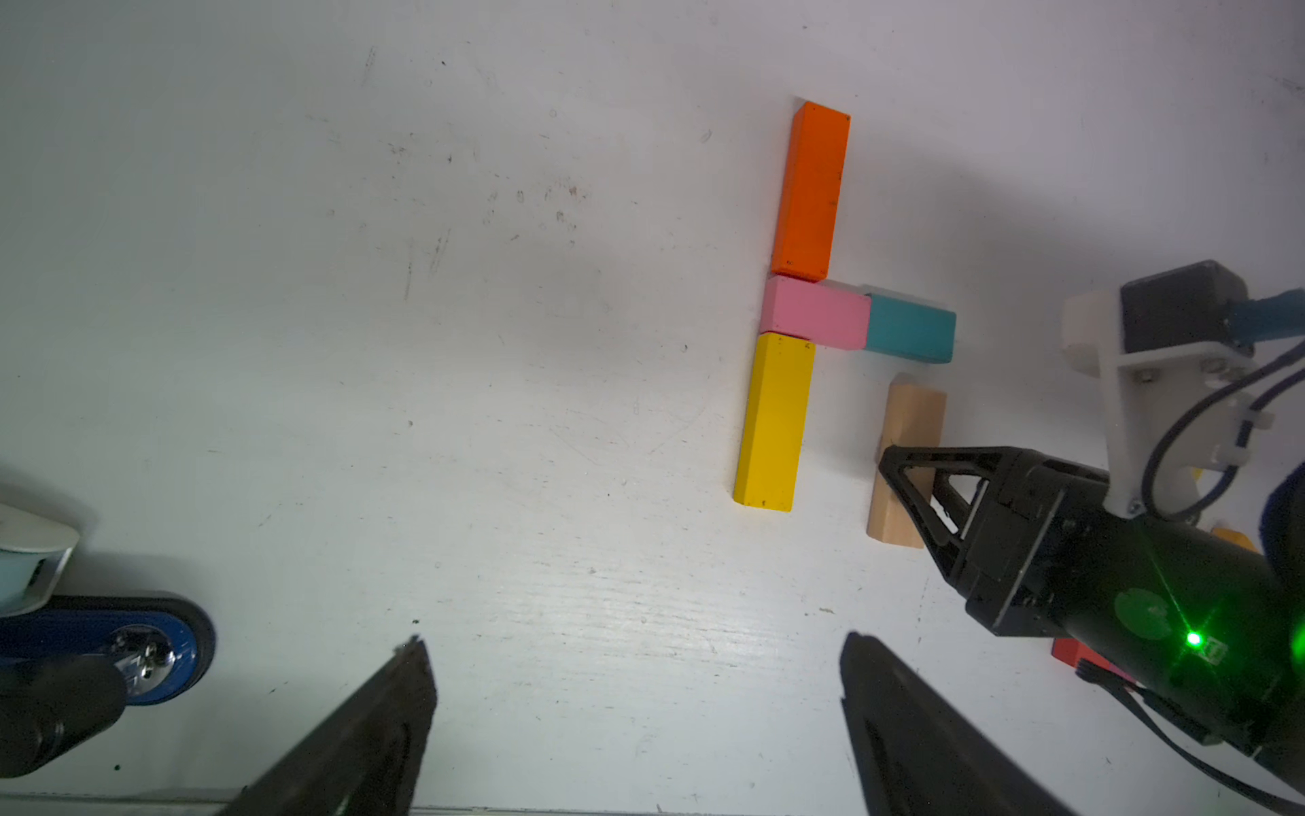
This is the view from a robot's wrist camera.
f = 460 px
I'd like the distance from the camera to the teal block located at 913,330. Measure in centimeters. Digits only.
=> 26.3
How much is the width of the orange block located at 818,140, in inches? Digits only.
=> 1.2
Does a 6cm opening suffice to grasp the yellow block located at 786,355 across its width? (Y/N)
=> Y
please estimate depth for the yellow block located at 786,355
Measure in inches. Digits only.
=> 9.7
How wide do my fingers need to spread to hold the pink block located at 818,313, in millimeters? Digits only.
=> 29
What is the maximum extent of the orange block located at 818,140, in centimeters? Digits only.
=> 8.9
